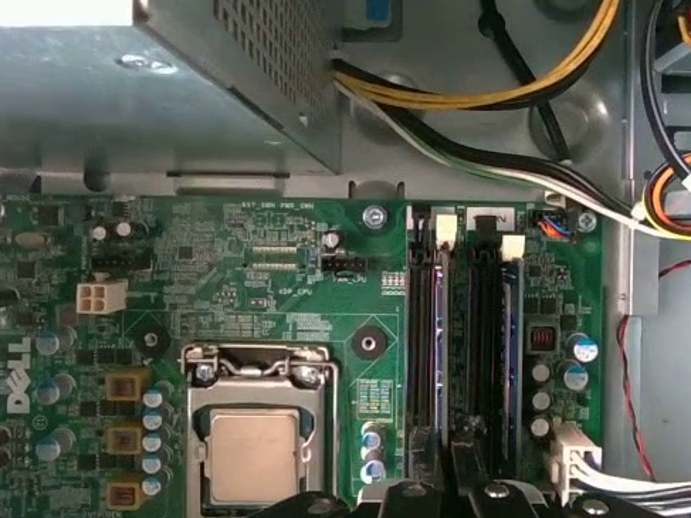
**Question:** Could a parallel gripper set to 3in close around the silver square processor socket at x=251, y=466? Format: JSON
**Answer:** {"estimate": true}

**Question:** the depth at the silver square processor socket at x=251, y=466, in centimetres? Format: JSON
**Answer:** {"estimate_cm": 18.7}

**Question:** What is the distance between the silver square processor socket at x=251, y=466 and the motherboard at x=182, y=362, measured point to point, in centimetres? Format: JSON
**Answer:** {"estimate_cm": 4.2}

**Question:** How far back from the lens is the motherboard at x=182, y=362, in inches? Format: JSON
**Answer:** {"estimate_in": 7.4}

